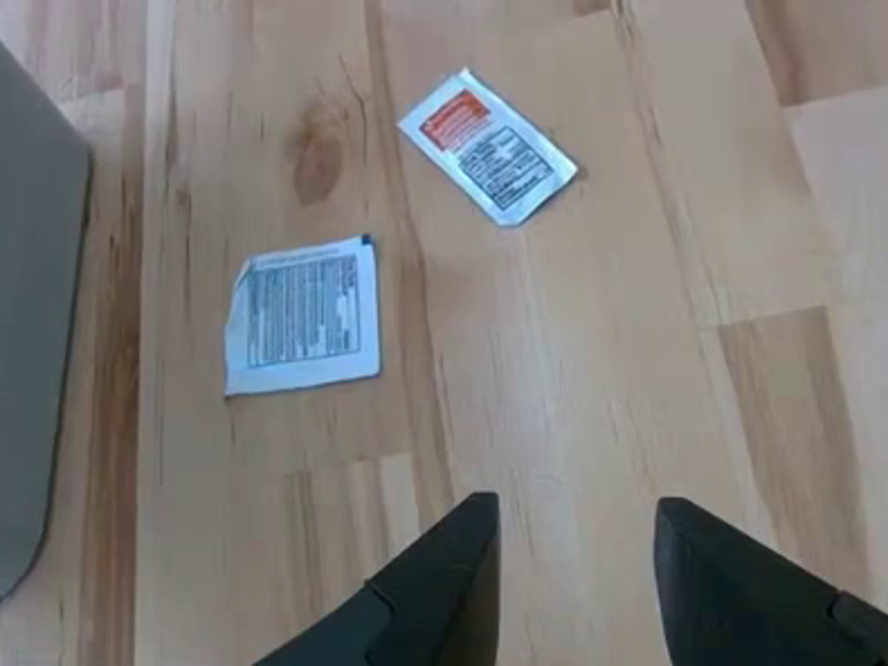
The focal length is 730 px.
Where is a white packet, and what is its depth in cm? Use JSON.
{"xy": [500, 158], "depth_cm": 24.2}
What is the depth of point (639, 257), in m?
0.224
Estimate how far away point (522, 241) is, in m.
0.231
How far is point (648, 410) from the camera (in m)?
0.208
